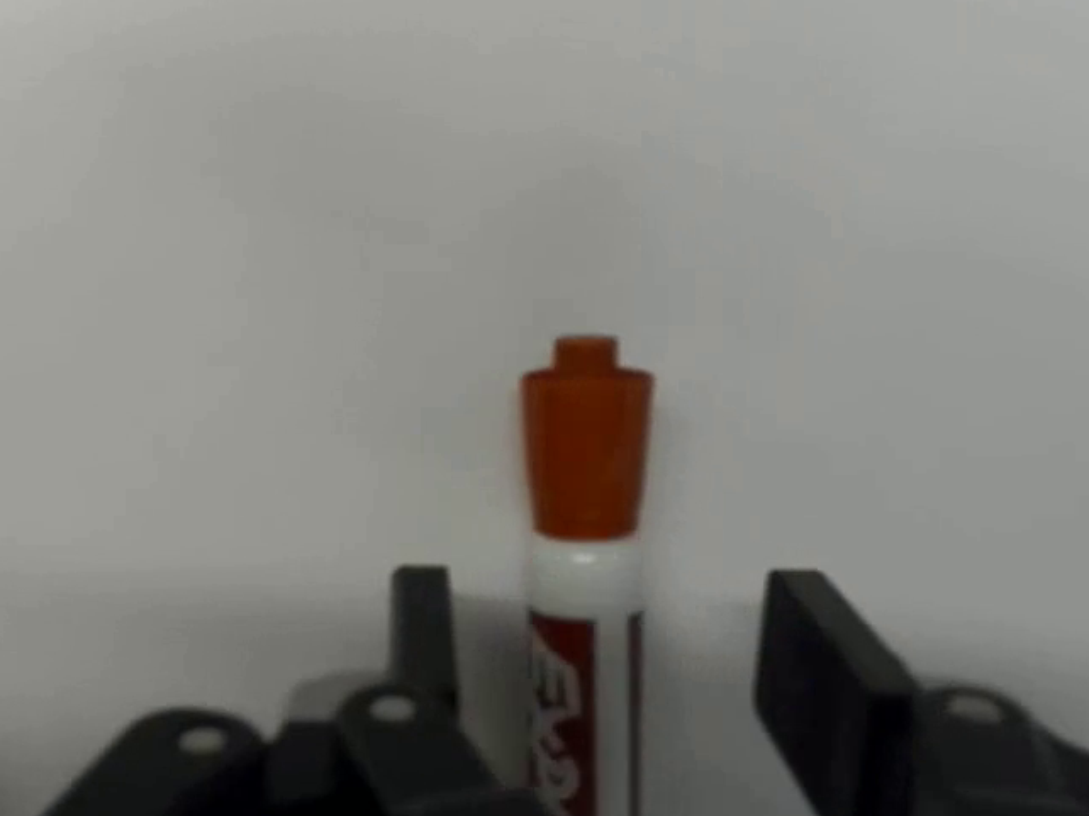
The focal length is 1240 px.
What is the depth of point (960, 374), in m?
0.20
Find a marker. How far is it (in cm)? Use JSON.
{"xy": [584, 397], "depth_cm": 17.0}
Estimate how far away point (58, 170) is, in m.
0.17
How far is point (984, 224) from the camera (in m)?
0.20
